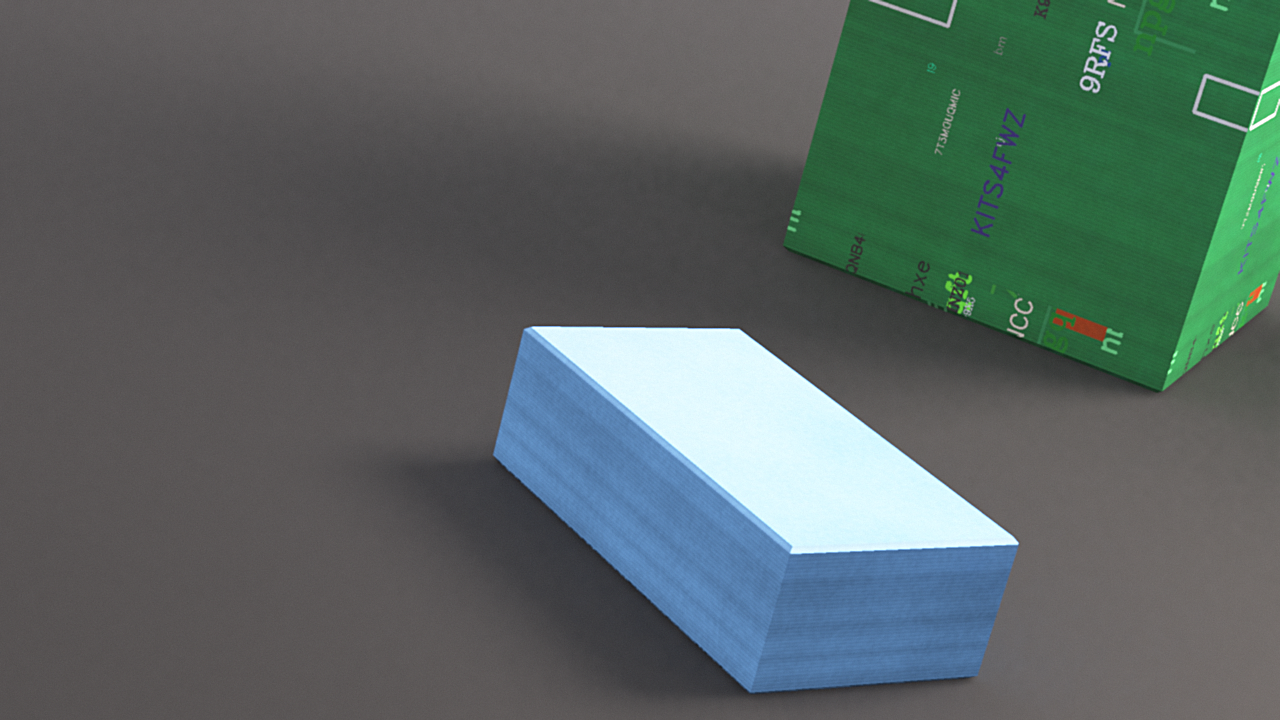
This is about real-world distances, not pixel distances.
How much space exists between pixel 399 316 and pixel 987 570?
11.0 cm

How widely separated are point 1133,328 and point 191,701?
21.1cm

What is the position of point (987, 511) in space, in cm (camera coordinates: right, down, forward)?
(4.8, 2.1, 40.6)

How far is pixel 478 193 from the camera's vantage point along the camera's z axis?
48.2cm

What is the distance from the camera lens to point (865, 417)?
1.406 ft

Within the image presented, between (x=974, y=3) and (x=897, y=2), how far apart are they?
1.3cm

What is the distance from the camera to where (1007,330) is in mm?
479

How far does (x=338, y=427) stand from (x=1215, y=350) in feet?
0.598

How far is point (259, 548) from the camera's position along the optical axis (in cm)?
34.0

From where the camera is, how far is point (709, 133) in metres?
0.549

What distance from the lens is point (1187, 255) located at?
1.519 feet

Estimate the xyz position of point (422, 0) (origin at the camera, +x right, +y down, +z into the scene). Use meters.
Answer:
(-0.043, -0.071, 0.588)

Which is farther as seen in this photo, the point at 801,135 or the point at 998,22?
the point at 801,135

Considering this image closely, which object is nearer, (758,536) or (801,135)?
(758,536)

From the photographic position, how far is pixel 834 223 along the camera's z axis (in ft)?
1.601

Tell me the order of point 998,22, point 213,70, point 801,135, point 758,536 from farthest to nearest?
point 801,135 > point 213,70 > point 998,22 > point 758,536

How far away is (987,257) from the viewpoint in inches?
18.80
